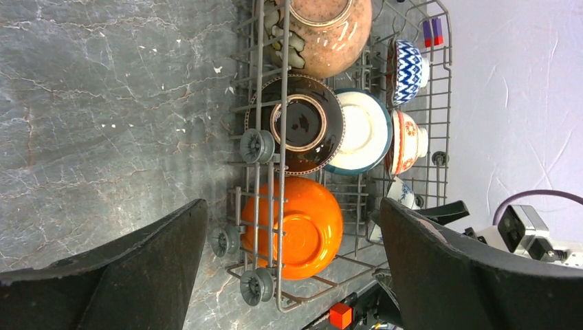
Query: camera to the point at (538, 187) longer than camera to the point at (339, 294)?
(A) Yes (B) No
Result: (A)
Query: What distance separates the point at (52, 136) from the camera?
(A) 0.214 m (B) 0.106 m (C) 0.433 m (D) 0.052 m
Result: (A)
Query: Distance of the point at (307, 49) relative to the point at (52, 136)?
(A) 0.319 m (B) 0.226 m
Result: (B)
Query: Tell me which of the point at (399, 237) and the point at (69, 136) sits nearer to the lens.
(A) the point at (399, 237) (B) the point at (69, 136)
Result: (A)
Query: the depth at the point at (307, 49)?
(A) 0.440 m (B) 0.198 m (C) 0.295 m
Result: (C)
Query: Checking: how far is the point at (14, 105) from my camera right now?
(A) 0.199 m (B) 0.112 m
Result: (A)
